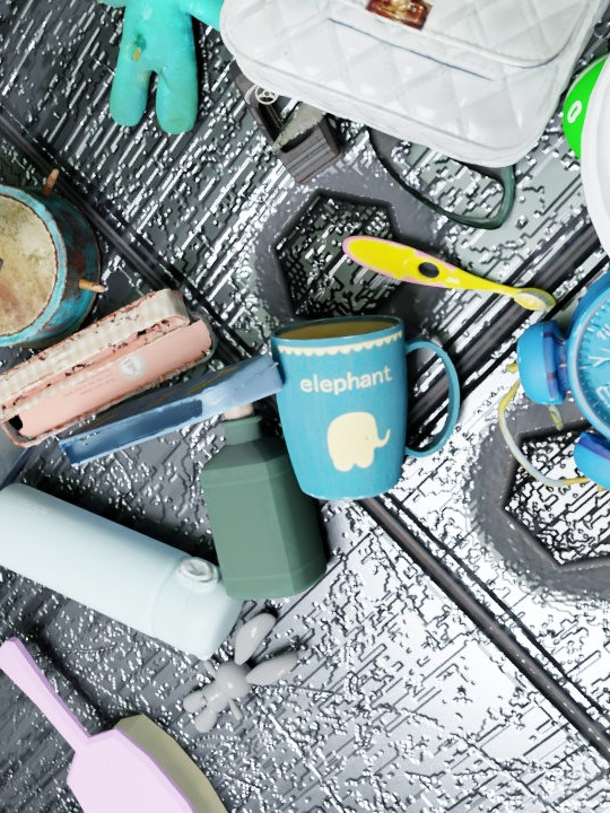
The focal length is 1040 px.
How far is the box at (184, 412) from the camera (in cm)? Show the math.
Edges: (59, 447), (279, 370)
True size ≈ 15.4 cm
Size in pixels = √((279 − 59)² + (447 − 370)²) = 233 px
Depth = focal length × true size ÷ size in pixels = 1040 × 15.4 ÷ 233 = 68.7 cm
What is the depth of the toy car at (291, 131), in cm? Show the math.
Edges: (235, 67), (314, 176)
True size ≈ 8.5 cm
Size in pixels = √((314 − 235)² + (176 − 67)²) = 135 px
Depth = focal length × true size ÷ size in pixels = 1040 × 8.5 ÷ 135 = 65.5 cm
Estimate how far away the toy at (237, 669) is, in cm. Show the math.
Edges: (183, 708), (276, 619)
True size ≈ 9.3 cm
Size in pixels = √((276 − 183)² + (708 − 619)²) = 129 px
Depth = focal length × true size ÷ size in pixels = 1040 × 9.3 ÷ 129 = 75.0 cm
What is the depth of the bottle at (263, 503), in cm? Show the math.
Edges: (239, 408), (286, 598)
True size ≈ 13.2 cm
Size in pixels = √((286 − 239)² + (598 − 408)²) = 196 px
Depth = focal length × true size ÷ size in pixels = 1040 × 13.2 ÷ 196 = 70.0 cm
